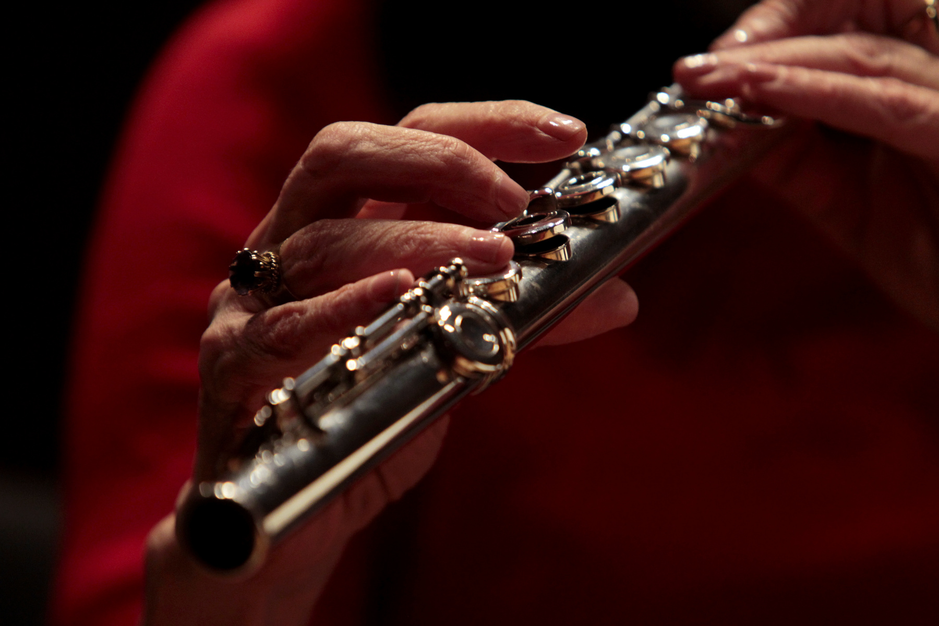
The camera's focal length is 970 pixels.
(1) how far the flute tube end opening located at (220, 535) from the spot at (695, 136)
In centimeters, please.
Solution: Roughly 25.5 centimeters
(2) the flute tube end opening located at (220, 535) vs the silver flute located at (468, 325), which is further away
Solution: The silver flute
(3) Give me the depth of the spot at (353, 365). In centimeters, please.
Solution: Roughly 25.5 centimeters
